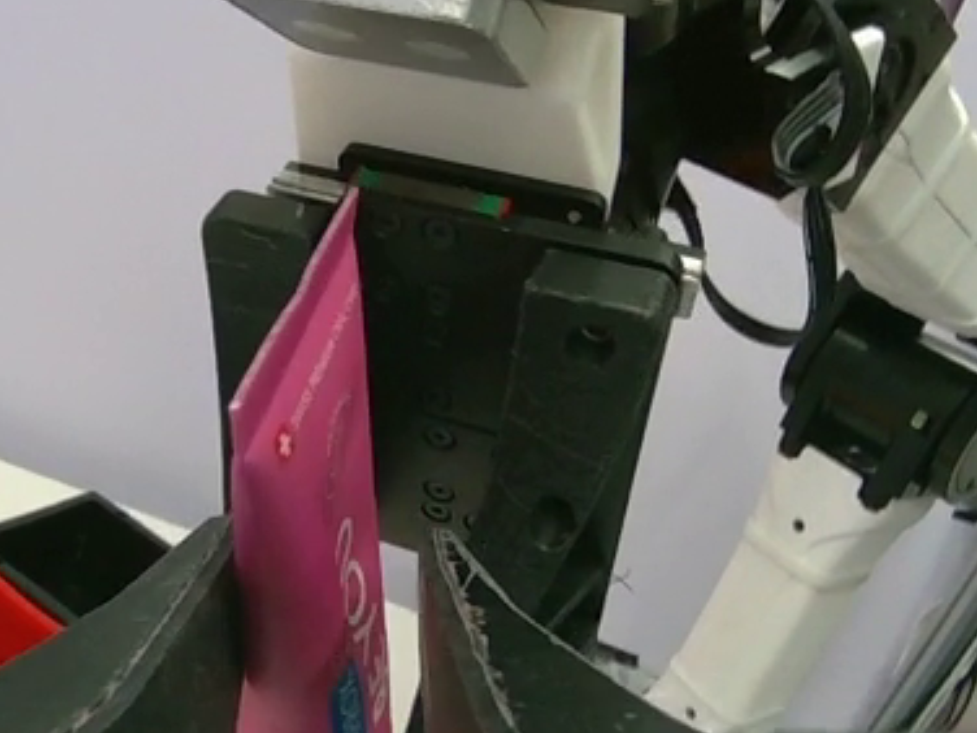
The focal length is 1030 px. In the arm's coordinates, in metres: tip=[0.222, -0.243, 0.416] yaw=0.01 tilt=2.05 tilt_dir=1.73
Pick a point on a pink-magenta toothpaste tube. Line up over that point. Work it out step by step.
Pink-magenta toothpaste tube: at (313, 729)
Spot straight below the gripper: (329, 545)
Offset right in the picture ≈ 0.005 m
Offset up in the picture ≈ -0.009 m
Picture right, in the arm's axes = (cos(yaw), sin(yaw)) = (cos(0.01), sin(0.01)) = (1.000, 0.010)
Picture up, in the arm's axes = (-sin(yaw), cos(yaw)) = (-0.010, 1.000)
Move = offset right × picture right + offset up × picture up = 0.005 × (1.000, 0.010) + (-0.009) × (-0.010, 1.000) = (0.005, -0.009) m
Target = tip + move = (0.222, -0.243) + (0.005, -0.009) = (0.227, -0.252) m
Length of the move = √(0.005² + (-0.009)²) = 0.010 m
Already lined up (within 0.02 m)? 0.010 < 0.02, so yes
